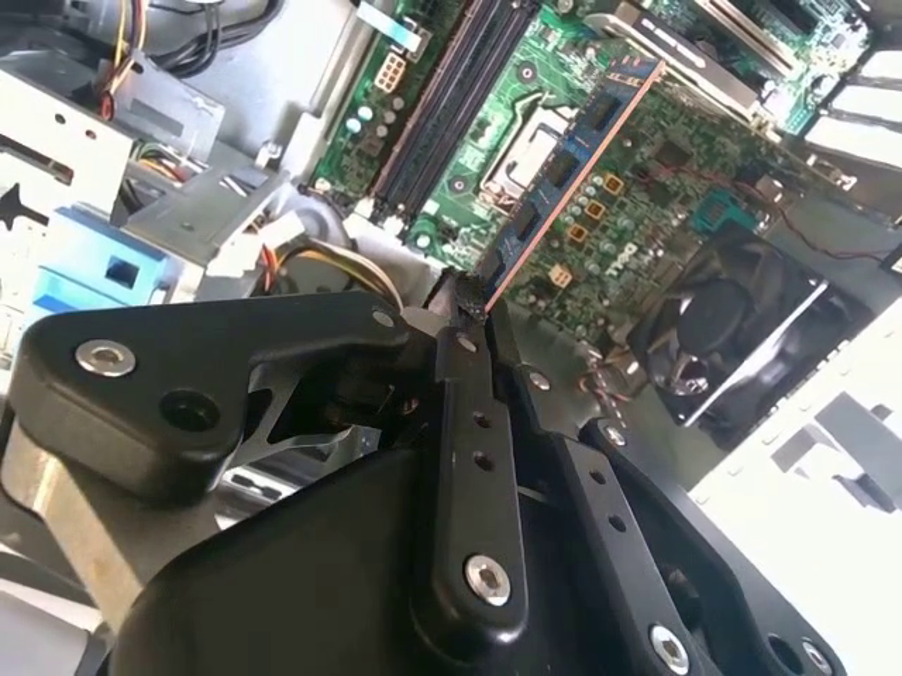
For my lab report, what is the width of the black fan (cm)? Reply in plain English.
The real width of the black fan is roughly 9.0 cm.

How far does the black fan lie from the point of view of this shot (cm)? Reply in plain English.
The z-distance from the camera to the black fan is 26.5 cm.

